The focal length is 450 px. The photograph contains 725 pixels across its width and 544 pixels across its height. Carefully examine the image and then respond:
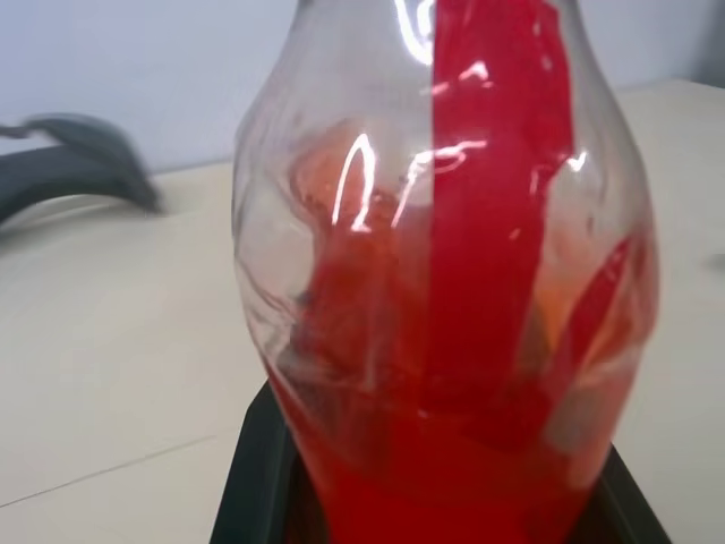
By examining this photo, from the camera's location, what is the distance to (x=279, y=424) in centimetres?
6.4

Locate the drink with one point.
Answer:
[475,340]

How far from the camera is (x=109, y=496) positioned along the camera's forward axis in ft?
0.674
